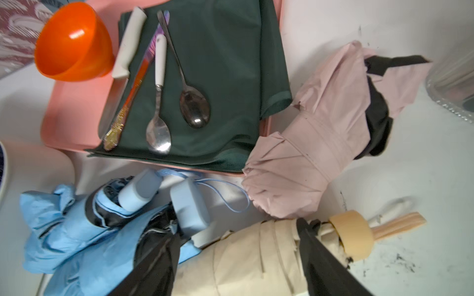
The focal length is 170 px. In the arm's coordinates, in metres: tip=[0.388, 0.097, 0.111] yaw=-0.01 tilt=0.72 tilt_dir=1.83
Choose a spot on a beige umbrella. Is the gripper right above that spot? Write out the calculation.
Beige umbrella: pixel (244, 256)
Going straight down, the gripper lands at: (253, 220)
Gap right in the image: about -0.006 m
Gap up in the image: about -0.023 m
Image right, in the arm's axes = (cos(yaw), sin(yaw)) = (cos(-0.01), sin(-0.01)) = (1.000, -0.010)
Image up, in the arm's axes = (-sin(yaw), cos(yaw)) = (0.010, 1.000)
Move = gap right * image right + gap up * image up = -0.006 * (1.000, -0.010) + (-0.023) * (0.010, 1.000) = (-0.006, -0.023) m
New position = tip + move = (0.388, 0.097) + (-0.006, -0.023) = (0.382, 0.074) m
Distance to move = sqrt((-0.006)^2 + (-0.023)^2) = 0.024 m
Lined up (within 0.02 m)? 0.024 >= 0.02, so no
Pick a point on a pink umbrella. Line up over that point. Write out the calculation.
Pink umbrella: pixel (307, 153)
Going straight down, the gripper lands at: (253, 220)
Gap right in the image: about 0.048 m
Gap up in the image: about 0.053 m
Image right, in the arm's axes = (cos(yaw), sin(yaw)) = (cos(-0.01), sin(-0.01)) = (1.000, -0.010)
Image up, in the arm's axes = (-sin(yaw), cos(yaw)) = (0.010, 1.000)
Move = gap right * image right + gap up * image up = 0.048 * (1.000, -0.010) + 0.053 * (0.010, 1.000) = (0.049, 0.053) m
New position = tip + move = (0.388, 0.097) + (0.049, 0.053) = (0.437, 0.150) m
Distance to move = sqrt(0.049^2 + 0.053^2) = 0.072 m
Lined up before moving (within 0.02 m)? 0.072 >= 0.02, so no
